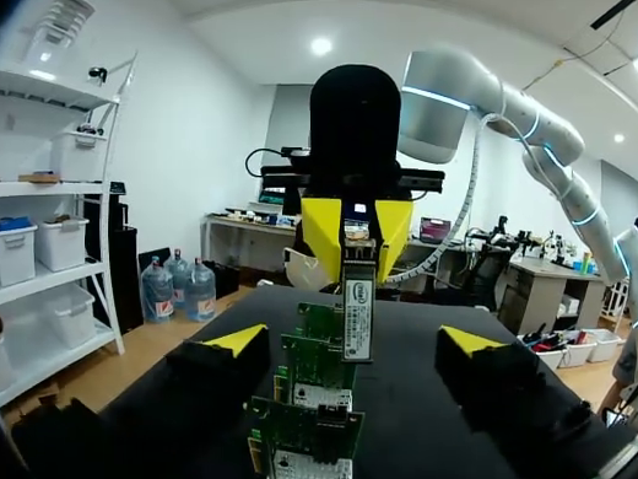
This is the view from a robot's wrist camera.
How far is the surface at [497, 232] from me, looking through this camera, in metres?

Roughly 1.98 m from the viewpoint.

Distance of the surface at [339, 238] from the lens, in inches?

4 in.

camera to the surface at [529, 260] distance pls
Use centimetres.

188 cm.

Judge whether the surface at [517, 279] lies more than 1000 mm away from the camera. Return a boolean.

true

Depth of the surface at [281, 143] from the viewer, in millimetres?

Depth: 3298 mm.

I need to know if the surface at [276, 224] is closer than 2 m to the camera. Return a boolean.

false

